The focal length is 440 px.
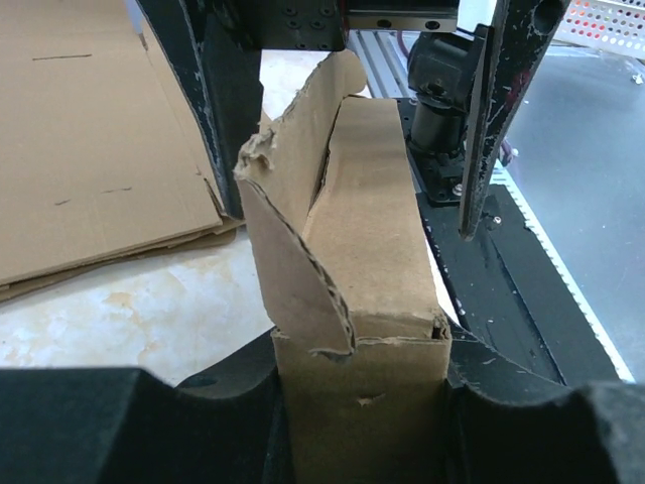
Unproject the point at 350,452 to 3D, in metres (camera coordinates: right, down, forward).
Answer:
(0.005, 0.040, 0.082)

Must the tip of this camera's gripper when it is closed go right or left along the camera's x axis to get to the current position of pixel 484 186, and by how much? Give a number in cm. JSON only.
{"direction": "right", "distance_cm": 4.2}

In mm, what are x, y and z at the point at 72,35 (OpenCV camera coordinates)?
(-309, -256, 570)

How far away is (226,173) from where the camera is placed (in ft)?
0.556

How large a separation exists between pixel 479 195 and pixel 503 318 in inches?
10.34

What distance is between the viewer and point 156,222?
0.378 m

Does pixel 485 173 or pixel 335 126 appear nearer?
pixel 485 173

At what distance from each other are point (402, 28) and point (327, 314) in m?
0.151

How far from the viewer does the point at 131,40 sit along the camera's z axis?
1.902 feet

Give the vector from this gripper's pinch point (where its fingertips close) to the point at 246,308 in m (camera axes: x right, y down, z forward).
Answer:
(-0.077, 0.035, 0.219)

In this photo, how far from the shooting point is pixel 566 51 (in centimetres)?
75.5

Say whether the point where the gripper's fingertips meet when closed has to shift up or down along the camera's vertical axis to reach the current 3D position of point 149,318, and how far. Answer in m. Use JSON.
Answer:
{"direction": "down", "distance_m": 0.040}

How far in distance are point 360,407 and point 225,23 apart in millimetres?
140

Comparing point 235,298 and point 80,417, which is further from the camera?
point 235,298

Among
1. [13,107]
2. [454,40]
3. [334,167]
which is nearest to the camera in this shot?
[334,167]

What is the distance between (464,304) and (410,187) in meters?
0.289

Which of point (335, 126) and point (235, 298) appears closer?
point (335, 126)

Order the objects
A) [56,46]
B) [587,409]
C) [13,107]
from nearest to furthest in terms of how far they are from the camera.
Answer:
1. [587,409]
2. [13,107]
3. [56,46]

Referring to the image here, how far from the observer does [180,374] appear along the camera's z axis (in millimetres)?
328

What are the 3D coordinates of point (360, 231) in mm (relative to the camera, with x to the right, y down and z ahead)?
(9, -2, 102)

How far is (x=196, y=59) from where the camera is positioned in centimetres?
14.8

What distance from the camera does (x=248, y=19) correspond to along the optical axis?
0.178 m

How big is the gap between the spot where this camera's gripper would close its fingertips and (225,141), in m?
0.077

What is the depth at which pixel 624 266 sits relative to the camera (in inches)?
16.63

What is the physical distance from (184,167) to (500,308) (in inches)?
12.72

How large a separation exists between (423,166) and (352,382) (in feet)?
1.449

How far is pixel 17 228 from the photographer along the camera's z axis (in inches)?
14.27
